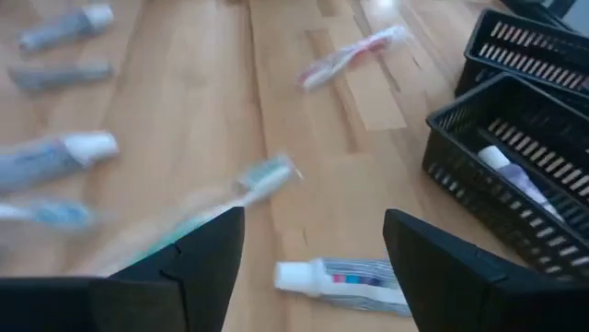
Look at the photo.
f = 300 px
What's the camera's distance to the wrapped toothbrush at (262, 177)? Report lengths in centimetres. 22 cm from the camera.
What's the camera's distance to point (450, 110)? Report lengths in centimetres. 22 cm from the camera.
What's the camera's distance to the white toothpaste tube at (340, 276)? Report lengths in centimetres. 17 cm from the camera.
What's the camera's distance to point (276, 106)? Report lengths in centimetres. 29 cm from the camera.
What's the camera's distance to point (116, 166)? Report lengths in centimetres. 23 cm from the camera.
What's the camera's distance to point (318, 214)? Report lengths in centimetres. 22 cm from the camera.
